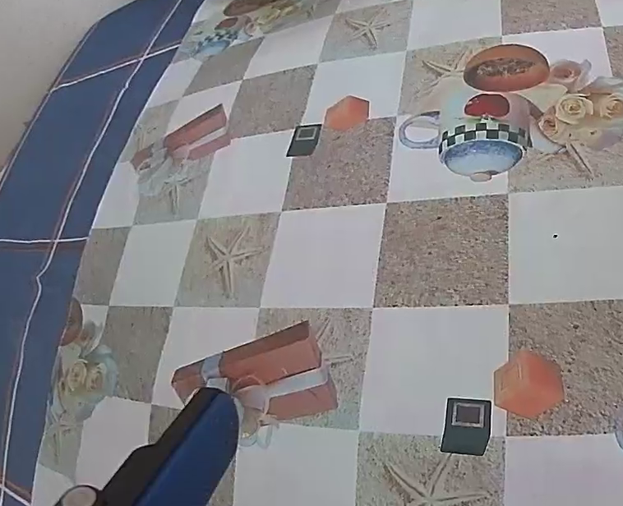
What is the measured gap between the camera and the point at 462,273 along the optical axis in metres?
0.235

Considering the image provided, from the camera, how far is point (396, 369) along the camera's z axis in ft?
0.749

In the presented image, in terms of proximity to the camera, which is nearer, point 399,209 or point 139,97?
point 399,209

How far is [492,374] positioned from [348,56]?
0.246m

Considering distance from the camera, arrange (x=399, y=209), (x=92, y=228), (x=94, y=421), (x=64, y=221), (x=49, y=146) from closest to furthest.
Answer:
(x=399, y=209) → (x=94, y=421) → (x=92, y=228) → (x=64, y=221) → (x=49, y=146)

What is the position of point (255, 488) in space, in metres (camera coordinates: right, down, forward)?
(-0.033, 0.115, 0.233)

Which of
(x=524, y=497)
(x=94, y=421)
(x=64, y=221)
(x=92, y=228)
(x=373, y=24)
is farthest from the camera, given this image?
(x=64, y=221)

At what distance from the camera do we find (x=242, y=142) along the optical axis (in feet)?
1.142

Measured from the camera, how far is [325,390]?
0.239 meters

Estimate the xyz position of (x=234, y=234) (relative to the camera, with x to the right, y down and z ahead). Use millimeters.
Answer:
(-48, -11, 313)

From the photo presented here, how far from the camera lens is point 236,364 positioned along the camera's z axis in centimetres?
26.9

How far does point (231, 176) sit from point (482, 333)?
19.9cm

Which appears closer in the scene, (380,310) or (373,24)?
(380,310)

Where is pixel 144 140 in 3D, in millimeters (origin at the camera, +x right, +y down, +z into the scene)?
(-147, -92, 410)

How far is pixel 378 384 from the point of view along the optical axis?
9.00 inches

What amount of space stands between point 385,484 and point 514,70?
0.805ft

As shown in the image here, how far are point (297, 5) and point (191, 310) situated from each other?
0.939ft

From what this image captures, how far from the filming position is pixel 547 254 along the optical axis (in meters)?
0.219

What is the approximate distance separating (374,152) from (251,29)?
221mm

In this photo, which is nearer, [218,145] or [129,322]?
[129,322]

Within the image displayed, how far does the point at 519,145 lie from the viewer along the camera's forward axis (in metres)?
0.254

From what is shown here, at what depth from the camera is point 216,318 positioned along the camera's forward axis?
290mm
